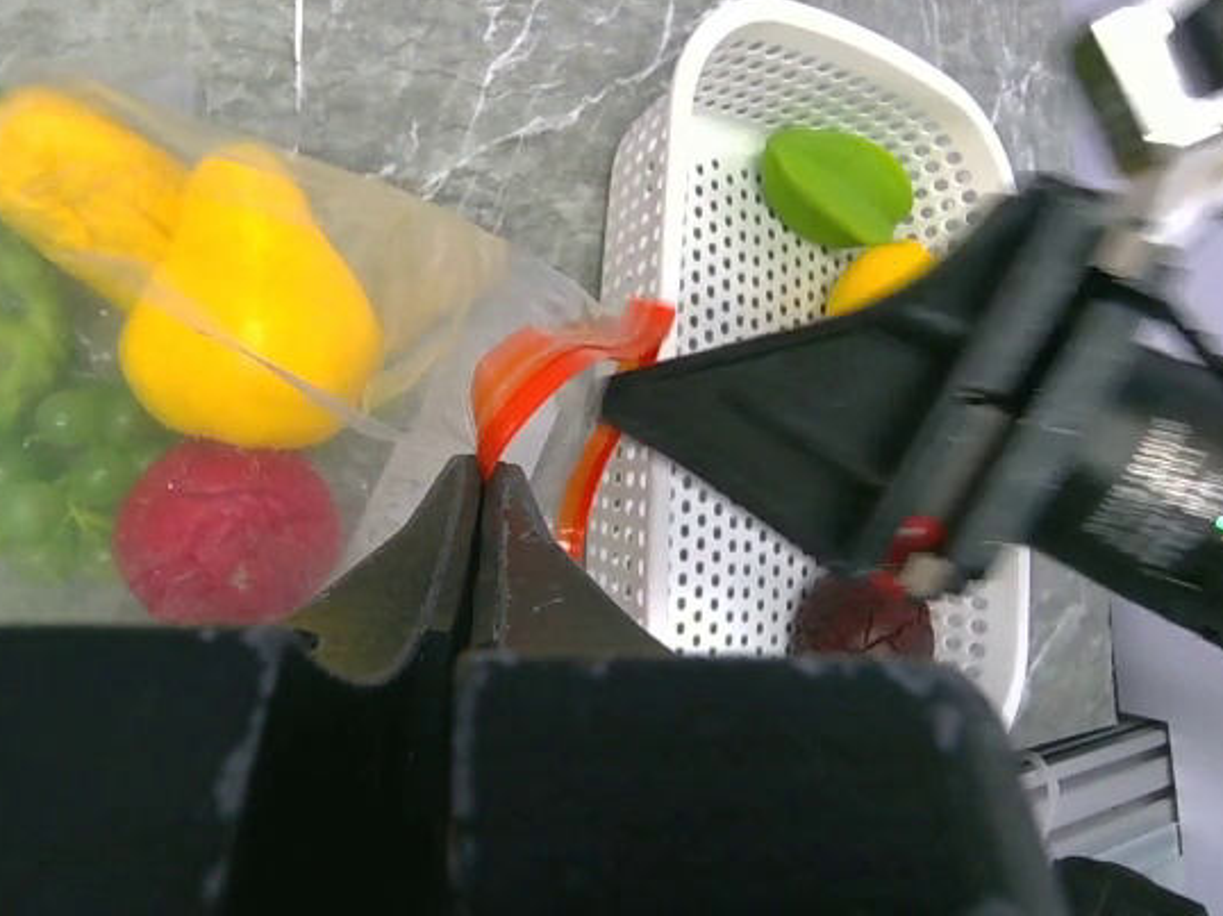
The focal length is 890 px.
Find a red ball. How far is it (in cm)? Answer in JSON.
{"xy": [228, 535], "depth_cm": 26.9}
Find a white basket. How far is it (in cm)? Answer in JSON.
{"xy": [799, 53], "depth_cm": 42.7}
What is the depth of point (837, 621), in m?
0.448
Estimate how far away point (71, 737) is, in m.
0.031
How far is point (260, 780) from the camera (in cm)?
3.6
